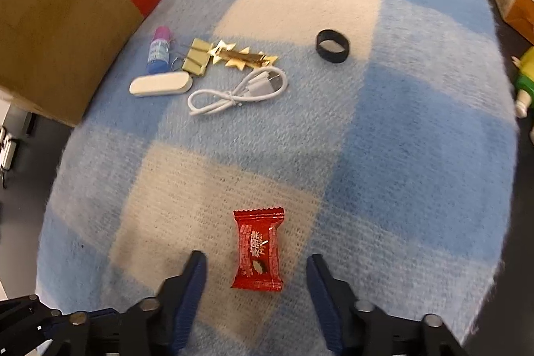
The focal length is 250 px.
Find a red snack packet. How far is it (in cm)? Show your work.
Location: (258, 260)
Edges: (257, 290), (259, 209)
Apparent size = sqrt((259 - 257)**2 + (290 - 209)**2) = 81 px
Actual size ~ 4.5 cm
Depth = focal length * actual size / apparent size = 250 * 4.5 / 81 = 13.9 cm
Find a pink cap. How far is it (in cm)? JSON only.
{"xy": [161, 32], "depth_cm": 18.3}
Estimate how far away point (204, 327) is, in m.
0.144
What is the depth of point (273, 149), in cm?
15.0
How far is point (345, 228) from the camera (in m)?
0.132
